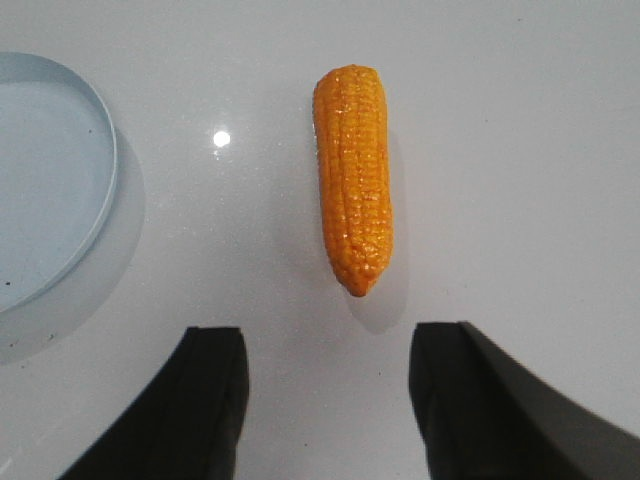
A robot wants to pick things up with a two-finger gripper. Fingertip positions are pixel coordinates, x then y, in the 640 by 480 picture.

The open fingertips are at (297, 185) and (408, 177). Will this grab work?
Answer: Yes

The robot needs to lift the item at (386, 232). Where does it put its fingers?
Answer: [[301, 191], [405, 181]]

